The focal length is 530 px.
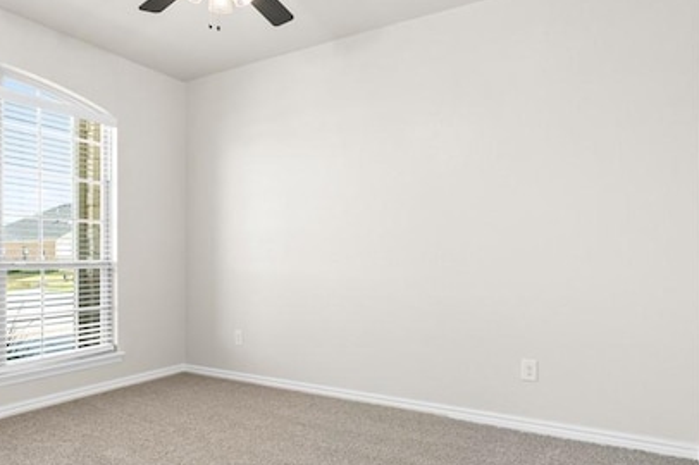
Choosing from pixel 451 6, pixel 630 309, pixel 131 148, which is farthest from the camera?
pixel 131 148

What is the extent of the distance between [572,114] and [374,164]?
1.28 m

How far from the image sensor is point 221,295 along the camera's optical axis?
4.53 m

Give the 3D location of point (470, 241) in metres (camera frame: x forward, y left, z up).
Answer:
(3.47, -0.76, -0.07)

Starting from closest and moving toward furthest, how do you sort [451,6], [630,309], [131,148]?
1. [630,309]
2. [451,6]
3. [131,148]

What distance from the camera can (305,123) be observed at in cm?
416

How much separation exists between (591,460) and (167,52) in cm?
393

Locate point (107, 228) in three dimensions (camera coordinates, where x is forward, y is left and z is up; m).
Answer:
(4.11, 1.94, 0.03)

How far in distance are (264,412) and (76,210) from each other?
2.06 meters

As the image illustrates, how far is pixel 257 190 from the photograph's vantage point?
14.4 ft

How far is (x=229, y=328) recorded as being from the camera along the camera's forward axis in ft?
14.7

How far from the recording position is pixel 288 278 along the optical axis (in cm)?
419

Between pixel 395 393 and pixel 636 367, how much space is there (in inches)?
57.6

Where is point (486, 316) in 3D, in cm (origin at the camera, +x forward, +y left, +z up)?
(340, -85, -53)

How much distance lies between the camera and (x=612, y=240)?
3086mm

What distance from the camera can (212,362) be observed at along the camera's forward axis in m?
4.54

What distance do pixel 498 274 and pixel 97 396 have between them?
2.97m

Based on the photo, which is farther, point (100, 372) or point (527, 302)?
point (100, 372)

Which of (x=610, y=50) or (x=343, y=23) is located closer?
(x=610, y=50)

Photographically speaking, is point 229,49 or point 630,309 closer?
point 630,309

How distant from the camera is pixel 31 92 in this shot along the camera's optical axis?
141 inches

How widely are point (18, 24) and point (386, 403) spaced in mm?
3575

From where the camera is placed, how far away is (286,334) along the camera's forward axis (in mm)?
4172
